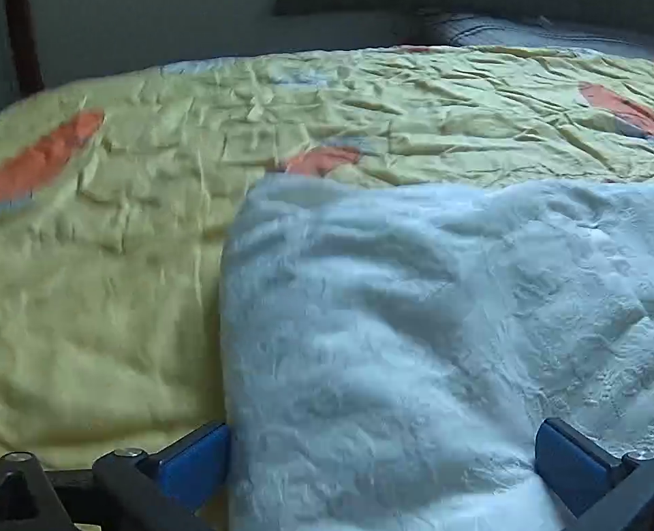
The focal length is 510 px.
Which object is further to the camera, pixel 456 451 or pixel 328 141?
pixel 328 141

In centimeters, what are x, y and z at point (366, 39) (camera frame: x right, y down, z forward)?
(9.0, -61.0, 127.2)

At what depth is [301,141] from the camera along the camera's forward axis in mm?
358

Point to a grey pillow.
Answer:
[534,33]

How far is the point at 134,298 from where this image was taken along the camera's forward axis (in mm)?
215

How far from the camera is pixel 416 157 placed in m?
0.33

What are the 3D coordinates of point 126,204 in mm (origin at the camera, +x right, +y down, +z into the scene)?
(-122, -38, 292)

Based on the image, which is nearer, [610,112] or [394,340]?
[394,340]

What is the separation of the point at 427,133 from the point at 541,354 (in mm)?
250

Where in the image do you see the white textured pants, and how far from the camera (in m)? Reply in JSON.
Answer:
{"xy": [432, 329], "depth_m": 0.157}

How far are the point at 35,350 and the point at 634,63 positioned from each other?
837mm

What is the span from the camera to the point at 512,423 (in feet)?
0.42

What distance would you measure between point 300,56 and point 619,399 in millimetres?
592

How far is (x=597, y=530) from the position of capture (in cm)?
6.3

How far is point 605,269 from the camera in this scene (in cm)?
17.5

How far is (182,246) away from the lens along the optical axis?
9.79 inches

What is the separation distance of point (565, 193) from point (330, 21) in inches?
47.10

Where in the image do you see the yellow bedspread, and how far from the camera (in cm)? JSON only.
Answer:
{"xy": [23, 295], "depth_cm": 22.3}

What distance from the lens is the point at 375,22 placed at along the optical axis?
1.25 metres
